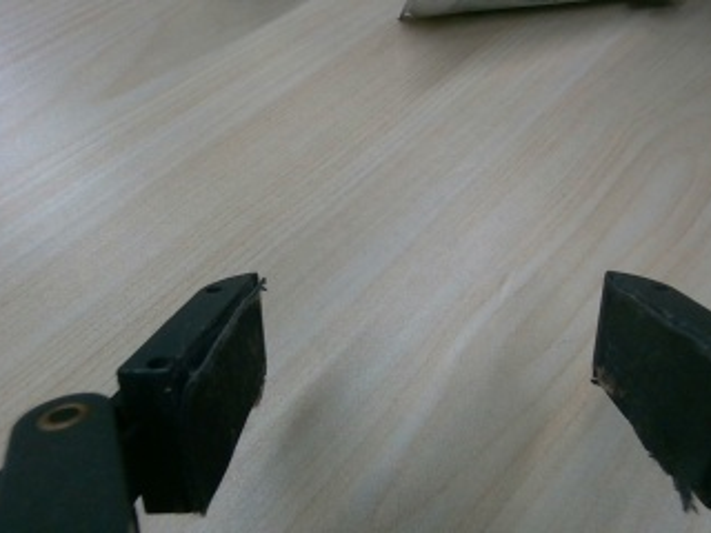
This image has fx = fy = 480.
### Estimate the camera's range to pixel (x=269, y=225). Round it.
0.15 meters

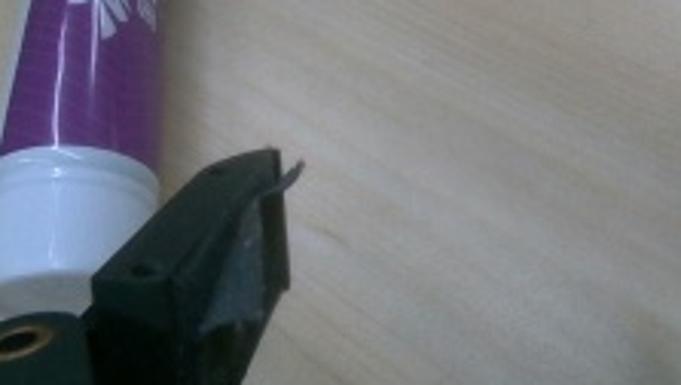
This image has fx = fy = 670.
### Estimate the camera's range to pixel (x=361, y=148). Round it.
0.15 meters

